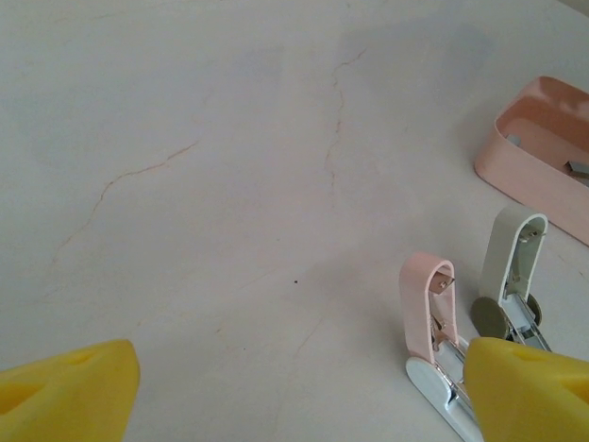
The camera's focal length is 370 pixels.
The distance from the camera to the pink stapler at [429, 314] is 6.6 inches.
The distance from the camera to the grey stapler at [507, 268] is 7.8 inches.
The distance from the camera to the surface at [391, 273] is 9.4 inches.
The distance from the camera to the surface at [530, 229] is 7.5 inches.
